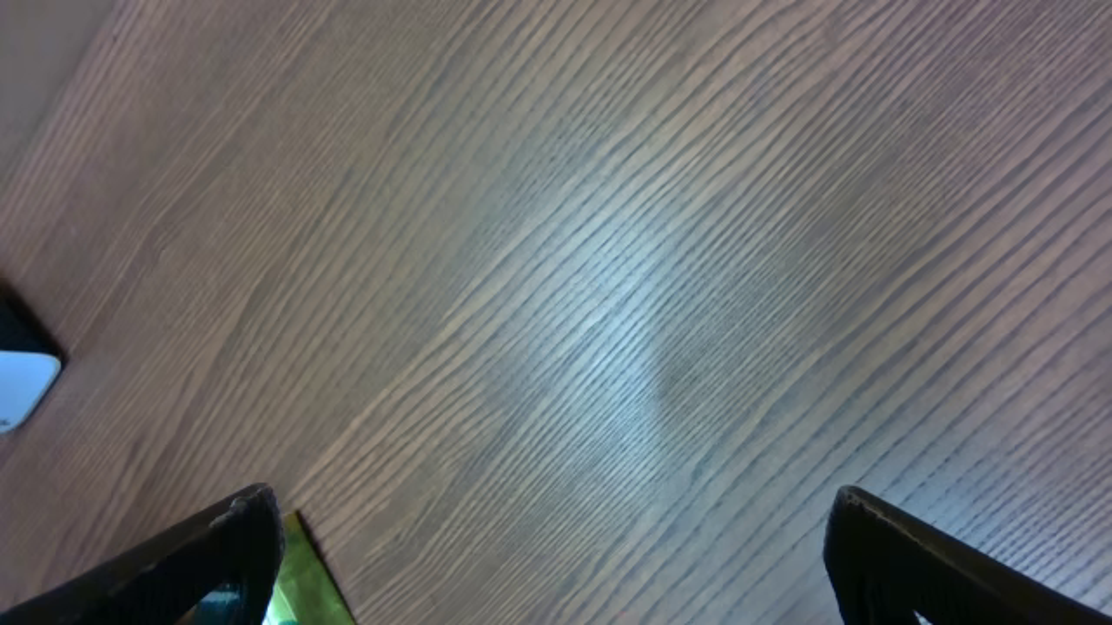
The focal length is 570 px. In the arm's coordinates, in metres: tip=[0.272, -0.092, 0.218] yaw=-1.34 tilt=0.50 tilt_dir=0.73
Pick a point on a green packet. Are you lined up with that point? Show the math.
Green packet: pixel (296, 596)
Spot straight below the gripper: (655, 375)
Error right in the picture ≈ -0.238 m
Error up in the picture ≈ -0.159 m
Picture right, in the arm's axes = (cos(yaw), sin(yaw)) = (cos(-1.34), sin(-1.34)) = (0.229, -0.973)
Picture up, in the arm's axes = (-sin(yaw), cos(yaw)) = (0.973, 0.229)
Move = error right · picture right + error up · picture up = -0.238 · (0.229, -0.973) + (-0.159) · (0.973, 0.229) = (-0.209, 0.195) m
Goal = tip + move = (0.272, -0.092) + (-0.209, 0.195) = (0.063, 0.103) m
Length of the move = √((-0.209)² + 0.195²) = 0.286 m
Lined up (within 0.02 m)? 0.286 ≥ 0.02, so no
